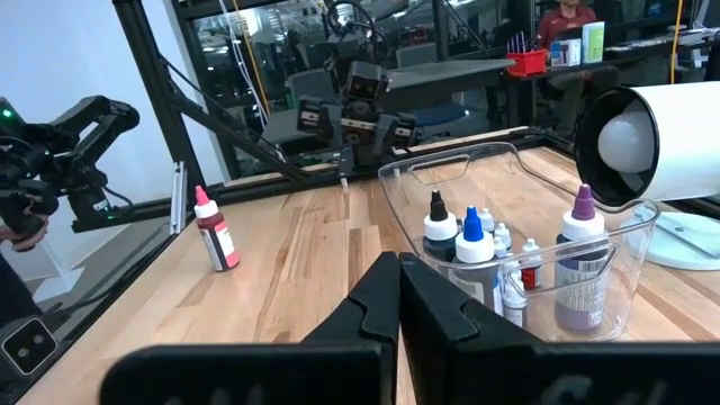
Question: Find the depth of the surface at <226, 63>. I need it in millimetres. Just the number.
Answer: 3353

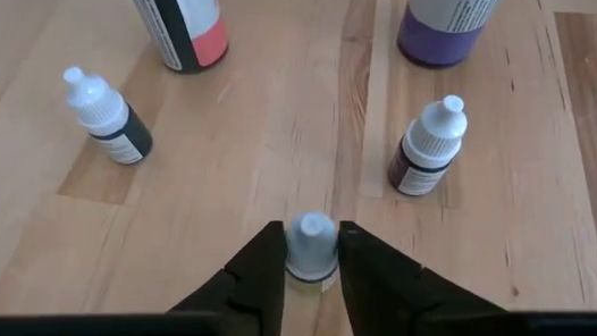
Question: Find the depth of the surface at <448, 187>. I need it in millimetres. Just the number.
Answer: 150

